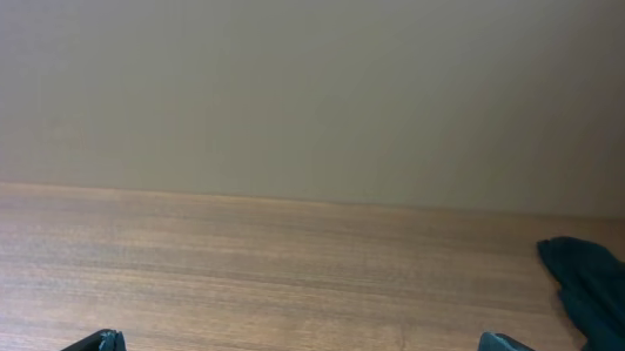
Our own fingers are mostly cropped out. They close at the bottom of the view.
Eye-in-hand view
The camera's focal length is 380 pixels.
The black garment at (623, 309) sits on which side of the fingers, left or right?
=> Should be right.
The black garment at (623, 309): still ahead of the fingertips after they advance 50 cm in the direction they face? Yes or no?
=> no
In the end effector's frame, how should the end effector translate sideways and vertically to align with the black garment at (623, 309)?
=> Move the gripper 32.0 cm right and 17.6 cm down.
